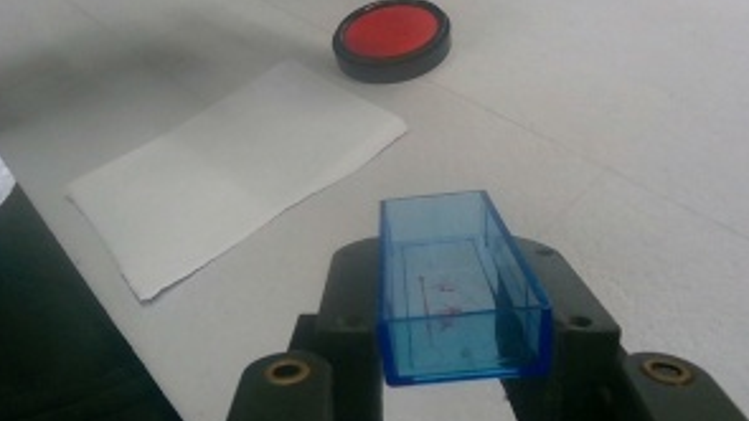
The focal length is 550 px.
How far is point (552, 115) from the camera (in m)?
0.272
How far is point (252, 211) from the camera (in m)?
0.264
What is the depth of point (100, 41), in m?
0.388
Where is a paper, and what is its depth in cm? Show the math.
Location: (189, 194)
Edges: (108, 243), (346, 93)
Size in pixels = sqrt((346 - 108)^2 + (243 - 93)^2) = 281 px
True size ≈ 14.6 cm
Depth = focal length * true size / size in pixels = 550 * 14.6 / 281 = 28.6 cm
